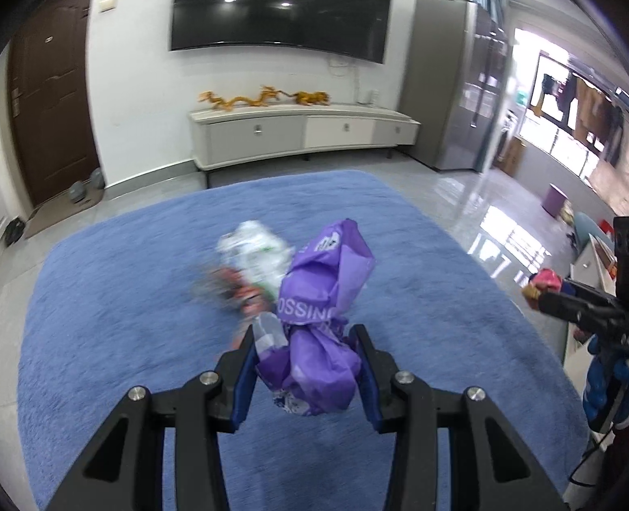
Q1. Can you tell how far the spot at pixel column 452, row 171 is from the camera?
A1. 217 centimetres

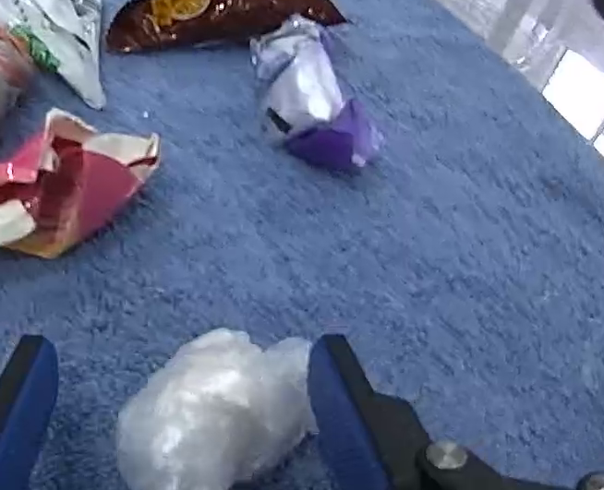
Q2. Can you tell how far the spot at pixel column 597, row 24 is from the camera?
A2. 238 centimetres

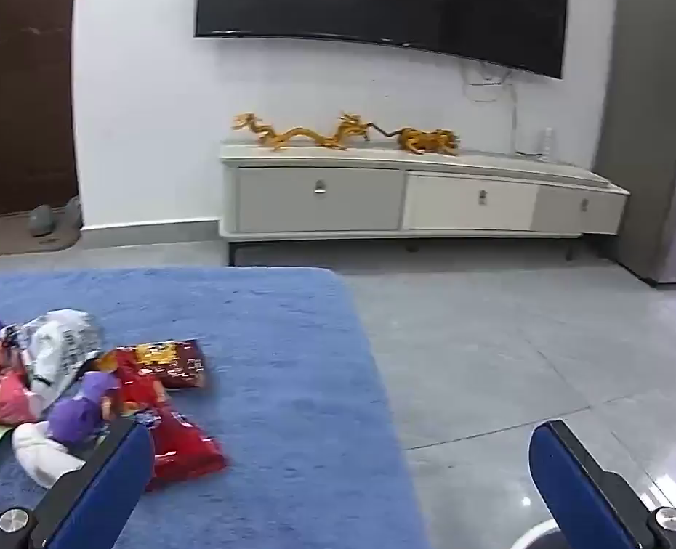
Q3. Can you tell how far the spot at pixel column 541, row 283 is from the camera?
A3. 170 centimetres

